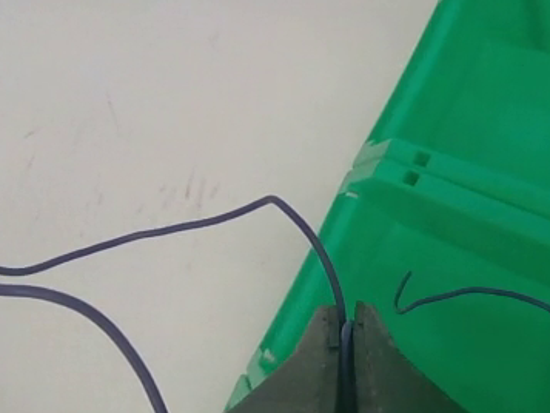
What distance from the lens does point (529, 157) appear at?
0.308 metres

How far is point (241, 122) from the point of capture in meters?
0.403

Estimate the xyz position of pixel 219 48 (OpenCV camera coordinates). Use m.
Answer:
(-0.037, -0.109, 0.432)

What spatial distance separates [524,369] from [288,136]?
0.198 metres

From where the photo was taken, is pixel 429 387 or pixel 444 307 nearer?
pixel 429 387

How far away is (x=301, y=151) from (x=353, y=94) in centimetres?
4.8

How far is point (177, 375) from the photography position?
1.188 feet

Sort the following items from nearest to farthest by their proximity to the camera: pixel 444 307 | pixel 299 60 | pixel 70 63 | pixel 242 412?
pixel 242 412 < pixel 444 307 < pixel 299 60 < pixel 70 63

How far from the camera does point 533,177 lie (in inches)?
11.90

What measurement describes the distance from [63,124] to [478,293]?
1.085 ft

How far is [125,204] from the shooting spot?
16.62 inches

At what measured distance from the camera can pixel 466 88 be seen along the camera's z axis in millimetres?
334

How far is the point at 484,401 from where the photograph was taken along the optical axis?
27.8 centimetres

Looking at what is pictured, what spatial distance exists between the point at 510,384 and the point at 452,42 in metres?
0.179

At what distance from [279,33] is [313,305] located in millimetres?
202

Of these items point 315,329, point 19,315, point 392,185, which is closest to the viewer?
point 315,329

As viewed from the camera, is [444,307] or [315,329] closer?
[315,329]

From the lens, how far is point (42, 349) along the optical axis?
0.412 meters

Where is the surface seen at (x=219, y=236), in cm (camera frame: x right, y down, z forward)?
(-3.3, 1.9, 38.1)

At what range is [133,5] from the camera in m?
0.483

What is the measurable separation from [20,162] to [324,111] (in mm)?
243

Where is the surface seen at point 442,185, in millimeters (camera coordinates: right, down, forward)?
(70, -9, 245)

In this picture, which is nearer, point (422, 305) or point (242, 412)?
point (242, 412)
